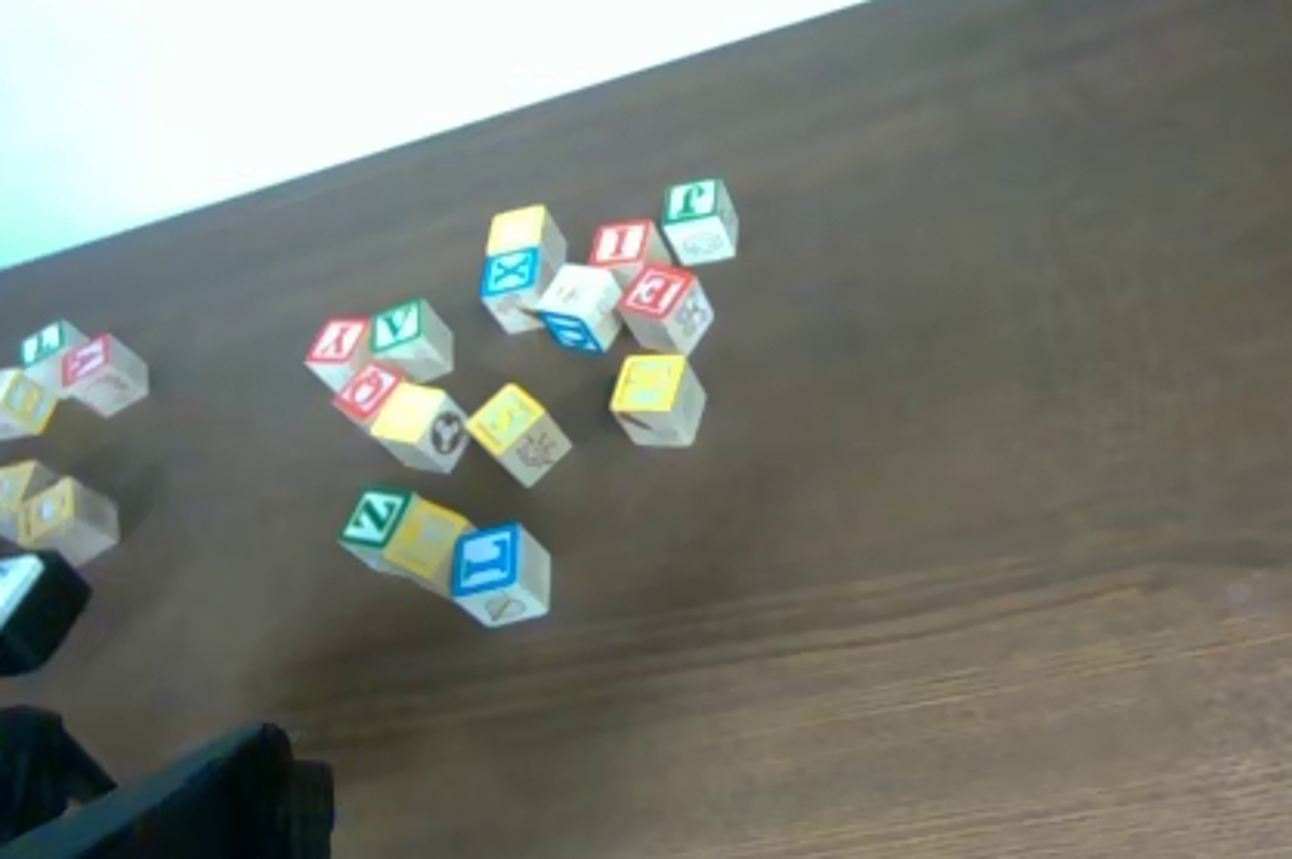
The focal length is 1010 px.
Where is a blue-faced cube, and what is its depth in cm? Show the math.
Pixel: (502, 579)
Endpoints: (500, 526), (500, 625)
Size in pixels = 625 - 526 = 99 px
Actual size ≈ 4.2 cm
Distance from the camera = focal length · actual size / size in pixels = 1010 · 4.2 / 99 = 42.8 cm
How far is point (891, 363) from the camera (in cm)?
46.4
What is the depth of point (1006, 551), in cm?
39.5
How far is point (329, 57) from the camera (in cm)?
62.1
